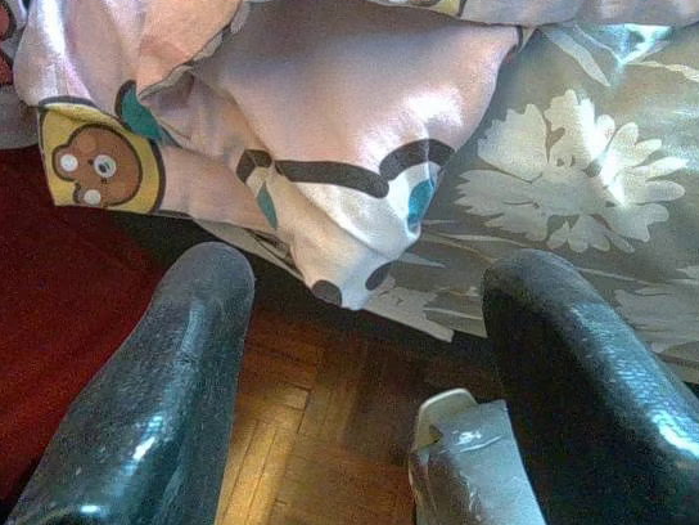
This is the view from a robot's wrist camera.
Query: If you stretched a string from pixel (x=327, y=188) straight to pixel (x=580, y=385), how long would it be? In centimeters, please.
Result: 18.1
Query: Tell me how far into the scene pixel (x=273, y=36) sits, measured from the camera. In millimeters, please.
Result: 224
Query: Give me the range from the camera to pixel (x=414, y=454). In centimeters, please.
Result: 27.0
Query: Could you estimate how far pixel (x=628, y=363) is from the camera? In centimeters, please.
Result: 6.5
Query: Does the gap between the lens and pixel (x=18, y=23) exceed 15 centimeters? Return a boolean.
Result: True
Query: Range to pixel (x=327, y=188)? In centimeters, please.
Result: 23.8
